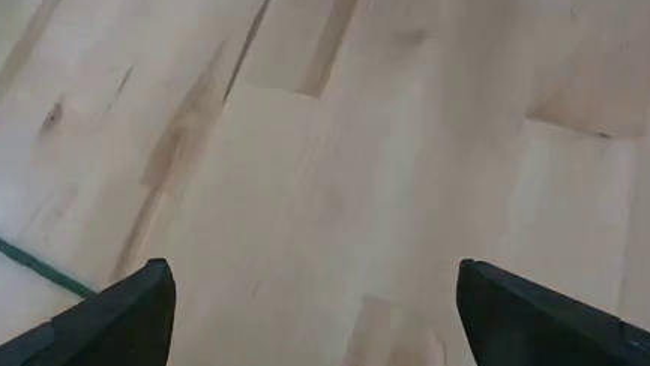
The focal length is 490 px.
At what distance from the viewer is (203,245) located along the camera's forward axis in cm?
20.2

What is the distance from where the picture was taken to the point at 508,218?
20.1 cm

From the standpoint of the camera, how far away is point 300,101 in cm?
22.8

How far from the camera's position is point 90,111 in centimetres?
23.3

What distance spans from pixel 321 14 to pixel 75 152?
14.0 centimetres

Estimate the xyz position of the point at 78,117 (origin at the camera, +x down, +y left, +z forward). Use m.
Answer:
(-0.033, 0.123, 0.232)

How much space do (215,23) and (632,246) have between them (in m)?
0.211

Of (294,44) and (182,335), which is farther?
(294,44)

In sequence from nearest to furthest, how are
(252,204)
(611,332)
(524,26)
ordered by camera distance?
(611,332) → (252,204) → (524,26)

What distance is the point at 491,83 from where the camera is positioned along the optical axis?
0.226 metres

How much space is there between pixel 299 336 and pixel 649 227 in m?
0.140

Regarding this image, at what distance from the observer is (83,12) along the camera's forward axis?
0.852ft

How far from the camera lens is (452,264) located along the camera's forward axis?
194mm

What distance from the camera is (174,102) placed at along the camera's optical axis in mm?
232

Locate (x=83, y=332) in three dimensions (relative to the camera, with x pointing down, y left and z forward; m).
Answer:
(0.022, 0.035, 0.067)

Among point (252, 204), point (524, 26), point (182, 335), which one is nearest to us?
point (182, 335)

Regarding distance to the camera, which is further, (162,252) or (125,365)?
(162,252)

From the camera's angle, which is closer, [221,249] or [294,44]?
[221,249]

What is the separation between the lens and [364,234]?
20.1 cm

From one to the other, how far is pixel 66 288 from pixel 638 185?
0.780ft

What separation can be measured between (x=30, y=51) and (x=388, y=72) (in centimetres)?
19.1

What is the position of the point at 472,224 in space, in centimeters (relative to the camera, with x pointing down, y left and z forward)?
(1.7, -5.8, 20.1)

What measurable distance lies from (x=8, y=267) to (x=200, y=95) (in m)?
0.118
